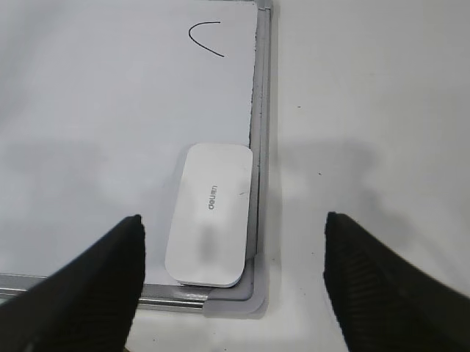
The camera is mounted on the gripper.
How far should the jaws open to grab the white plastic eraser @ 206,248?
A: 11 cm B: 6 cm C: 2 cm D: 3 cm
B
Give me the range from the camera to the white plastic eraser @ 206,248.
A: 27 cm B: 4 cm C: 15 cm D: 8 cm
A
